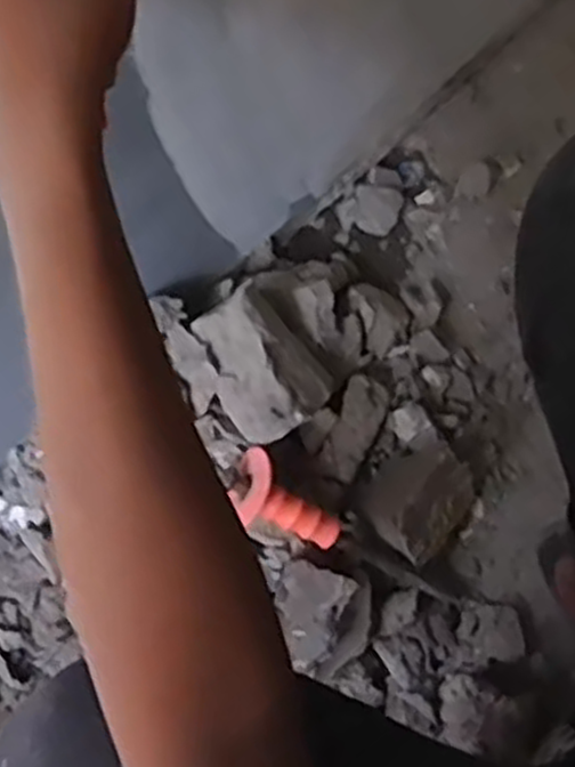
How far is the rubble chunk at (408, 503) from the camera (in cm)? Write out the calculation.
Edge pixels: (382, 539), (462, 460)
Actual size ≈ 10.5 cm
Size in pixels = sqrt((462 - 382)^2 + (539 - 460)^2) = 112 px
Focal length ≈ 880 px
Depth = focal length * actual size / size in pixels = 880 * 10.5 / 112 = 82.5 cm
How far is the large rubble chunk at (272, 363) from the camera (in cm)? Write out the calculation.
Edge pixels: (208, 311), (300, 425)
Actual size ≈ 13.1 cm
Size in pixels = sqrt((300 - 208)^2 + (425 - 311)^2) = 146 px
Depth = focal length * actual size / size in pixels = 880 * 13.1 / 146 = 79.0 cm
